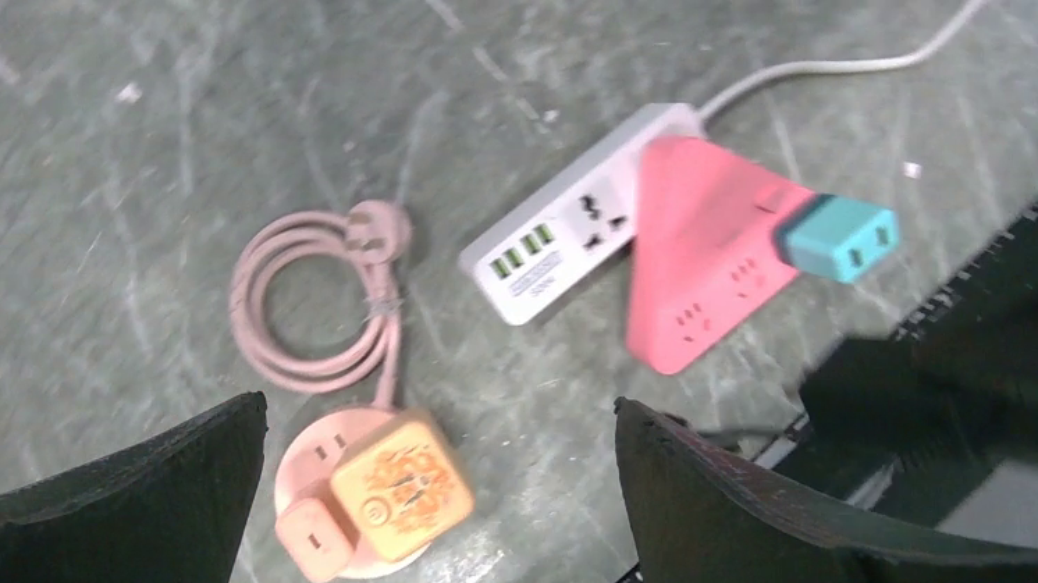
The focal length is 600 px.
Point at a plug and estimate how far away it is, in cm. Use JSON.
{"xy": [843, 235], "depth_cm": 30.9}
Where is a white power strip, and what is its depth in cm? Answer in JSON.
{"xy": [565, 230], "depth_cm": 34.3}
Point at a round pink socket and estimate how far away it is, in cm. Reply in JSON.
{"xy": [315, 452], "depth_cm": 34.6}
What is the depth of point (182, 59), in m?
0.365
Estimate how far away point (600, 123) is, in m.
0.382
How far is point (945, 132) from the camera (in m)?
0.396
